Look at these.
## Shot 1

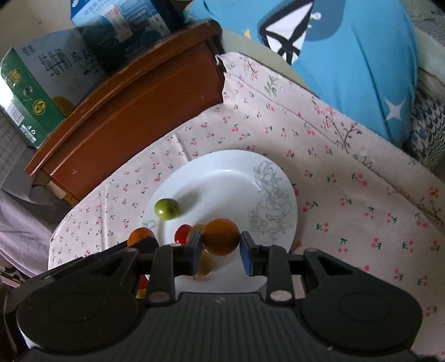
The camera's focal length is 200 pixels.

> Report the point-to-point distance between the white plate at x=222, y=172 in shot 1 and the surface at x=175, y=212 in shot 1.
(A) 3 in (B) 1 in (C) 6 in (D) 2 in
A
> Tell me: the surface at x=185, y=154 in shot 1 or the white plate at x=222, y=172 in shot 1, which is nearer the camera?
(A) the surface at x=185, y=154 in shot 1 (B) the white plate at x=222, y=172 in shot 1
B
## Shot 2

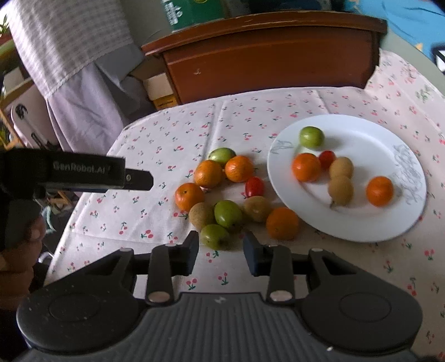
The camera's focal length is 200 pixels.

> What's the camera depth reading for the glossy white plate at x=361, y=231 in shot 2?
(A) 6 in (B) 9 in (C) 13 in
A
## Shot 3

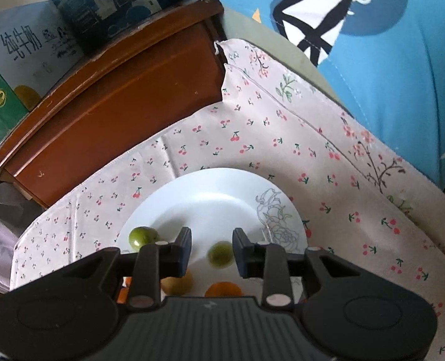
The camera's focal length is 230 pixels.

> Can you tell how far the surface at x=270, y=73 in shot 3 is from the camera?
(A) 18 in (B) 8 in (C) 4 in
B
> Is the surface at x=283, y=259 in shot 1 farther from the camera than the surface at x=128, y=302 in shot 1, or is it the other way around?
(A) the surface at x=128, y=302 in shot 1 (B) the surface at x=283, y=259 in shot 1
B
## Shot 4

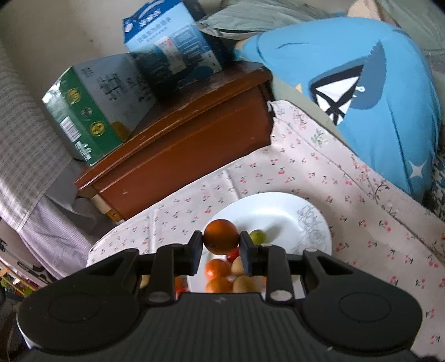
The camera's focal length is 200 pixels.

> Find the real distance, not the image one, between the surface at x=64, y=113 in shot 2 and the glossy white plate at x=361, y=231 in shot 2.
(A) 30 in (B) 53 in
A
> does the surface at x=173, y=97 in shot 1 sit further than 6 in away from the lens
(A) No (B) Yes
B
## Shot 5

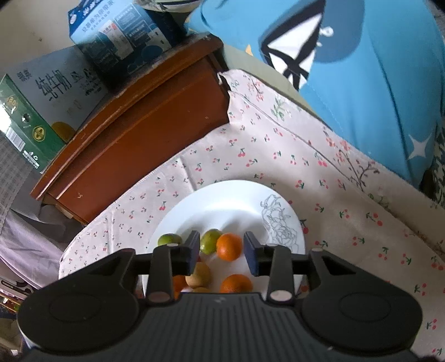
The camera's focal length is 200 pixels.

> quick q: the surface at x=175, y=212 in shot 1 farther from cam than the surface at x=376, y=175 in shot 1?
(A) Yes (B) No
A
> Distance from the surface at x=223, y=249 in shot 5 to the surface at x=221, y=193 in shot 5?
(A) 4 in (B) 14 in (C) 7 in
A
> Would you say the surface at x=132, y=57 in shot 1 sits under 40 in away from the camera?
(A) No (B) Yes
B
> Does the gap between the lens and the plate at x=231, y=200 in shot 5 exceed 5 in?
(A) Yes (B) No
A
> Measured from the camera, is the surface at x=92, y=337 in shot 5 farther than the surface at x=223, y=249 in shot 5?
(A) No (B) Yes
A
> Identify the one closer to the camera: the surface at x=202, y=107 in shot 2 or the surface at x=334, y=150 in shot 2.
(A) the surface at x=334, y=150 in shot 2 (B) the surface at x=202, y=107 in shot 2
A
